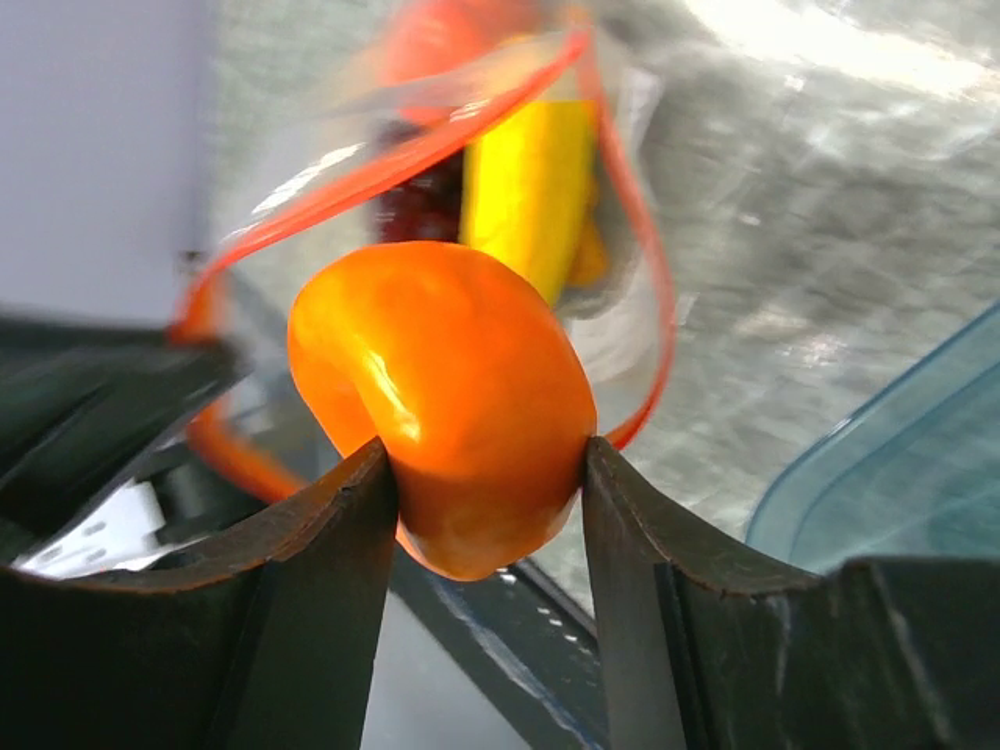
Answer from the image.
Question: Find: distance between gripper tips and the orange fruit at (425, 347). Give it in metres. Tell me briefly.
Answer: Measured at the fingertips, my distance to the orange fruit at (425, 347) is 0.040 metres.

